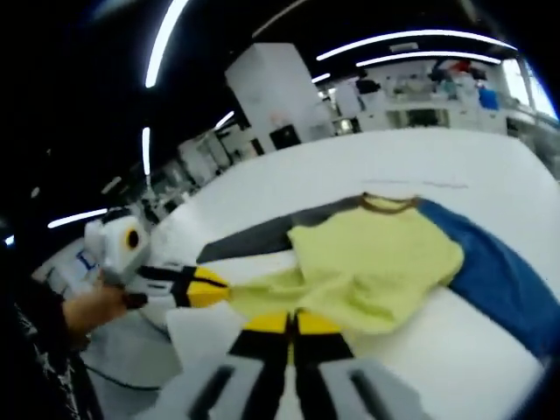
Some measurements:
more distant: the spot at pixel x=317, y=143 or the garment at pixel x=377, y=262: The spot at pixel x=317, y=143.
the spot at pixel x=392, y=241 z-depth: 25 centimeters.
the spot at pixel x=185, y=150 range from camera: 459 centimeters.
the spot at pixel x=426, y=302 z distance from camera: 16 centimeters.
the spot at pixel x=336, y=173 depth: 56 centimeters.
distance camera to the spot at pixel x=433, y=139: 49 centimeters.
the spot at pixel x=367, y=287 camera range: 19 centimeters.
